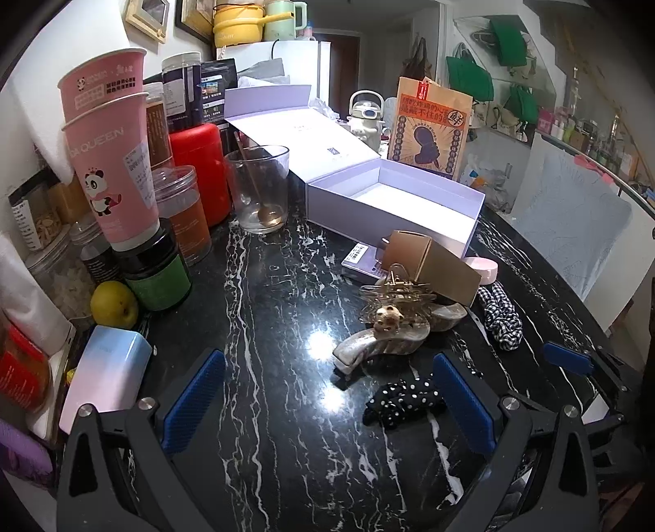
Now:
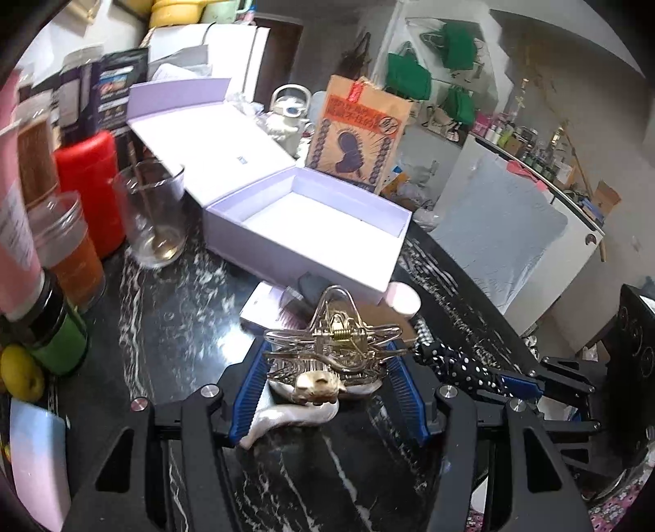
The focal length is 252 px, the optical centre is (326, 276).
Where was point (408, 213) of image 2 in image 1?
[482, 195]
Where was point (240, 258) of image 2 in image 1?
[338, 227]
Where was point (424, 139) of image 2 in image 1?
[495, 142]
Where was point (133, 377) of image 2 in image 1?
[235, 311]
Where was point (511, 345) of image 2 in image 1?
[583, 318]
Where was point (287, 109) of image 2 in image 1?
[364, 112]
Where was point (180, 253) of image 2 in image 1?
[283, 223]
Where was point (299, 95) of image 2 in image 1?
[373, 99]
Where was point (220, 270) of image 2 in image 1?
[320, 237]
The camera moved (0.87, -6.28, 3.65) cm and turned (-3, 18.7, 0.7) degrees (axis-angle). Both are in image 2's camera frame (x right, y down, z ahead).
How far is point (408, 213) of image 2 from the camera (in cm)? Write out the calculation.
Match in image 1: (482, 195)
Lens distortion: too large to triangulate
Estimated depth ≈ 38.9 cm
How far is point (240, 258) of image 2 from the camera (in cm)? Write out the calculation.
Match in image 1: (338, 227)
Lens distortion: small
With the camera's turn undone = (338, 227) rotated by (3, -18.7, -0.7) degrees = (253, 211)
Shift in y = 211 - 258 = -47 px
Pixels from centre = 211 - 276 = -65 px
Depth = (focal length · move down - pixels from centre · move ahead) / shift = (252 · (-6.28) - (-65) · 3.65) / (-47) = (-1582.56 - (-237.25)) / (-47) = -1345.31 / (-47) = 28.6 cm
